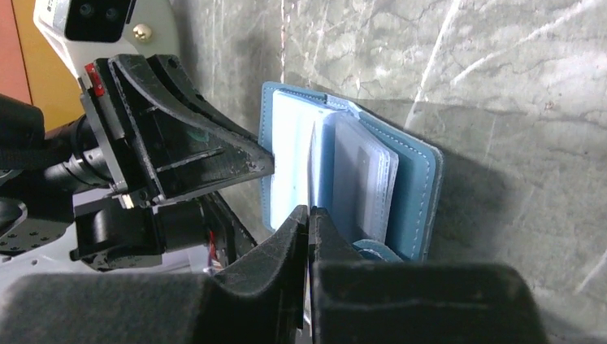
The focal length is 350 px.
> Would you say pixel 280,32 is behind pixel 555,69, depth-wise, from the camera's view? (Y/N)
Y
> I'd like to know how much farther pixel 361,149 is than pixel 468,172 from where the camera is. Tell me briefly.
Approximately 1.1in.
> I need the actual distance from pixel 468,172 to pixel 146,228, not the on-screen one. Tell me briefly.
About 16.0in apart.
> Do you think pixel 153,170 or pixel 146,228 is closer to the camera? Answer in a sentence.
Pretty sure it's pixel 153,170.
